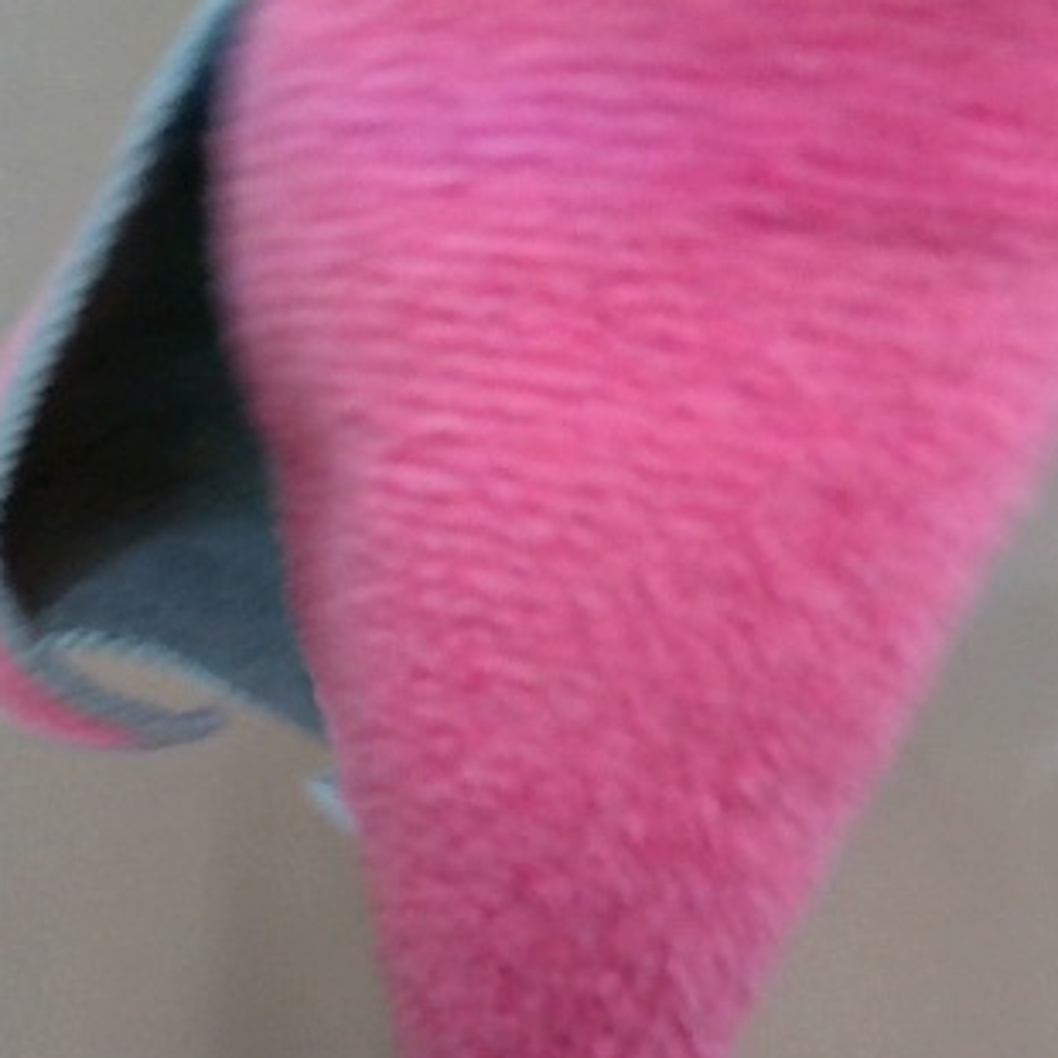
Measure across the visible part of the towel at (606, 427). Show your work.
Real size ≈ 7.1 cm
Endpoints: (213, 214), (954, 616)
Size in the image = √((954 - 213)² + (616 - 214)²) = 843 px
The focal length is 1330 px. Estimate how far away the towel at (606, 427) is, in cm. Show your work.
Distance = focal length × real size / size in the image = 1330 × 7.1 / 843 = 11.2 cm
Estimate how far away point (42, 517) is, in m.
0.129
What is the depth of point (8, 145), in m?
0.537
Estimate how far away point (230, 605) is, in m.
0.148
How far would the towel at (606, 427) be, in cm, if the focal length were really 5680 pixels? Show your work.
Distance = focal length × real size / size in the image = 5680 × 7.1 / 843 = 47.8 cm
